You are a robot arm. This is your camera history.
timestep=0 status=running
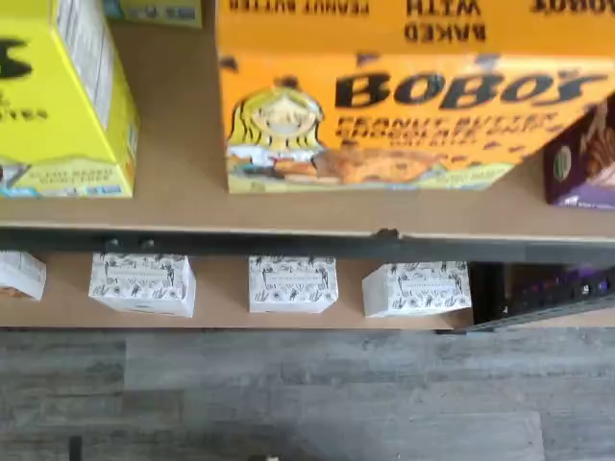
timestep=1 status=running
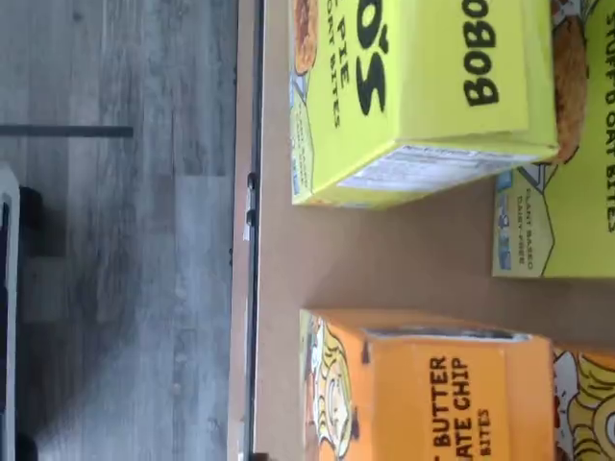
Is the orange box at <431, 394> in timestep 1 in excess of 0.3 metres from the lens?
no
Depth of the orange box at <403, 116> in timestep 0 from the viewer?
0.244 metres
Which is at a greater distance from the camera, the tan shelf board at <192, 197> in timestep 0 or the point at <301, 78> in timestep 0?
the tan shelf board at <192, 197> in timestep 0
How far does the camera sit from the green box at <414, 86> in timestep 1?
0.151 metres
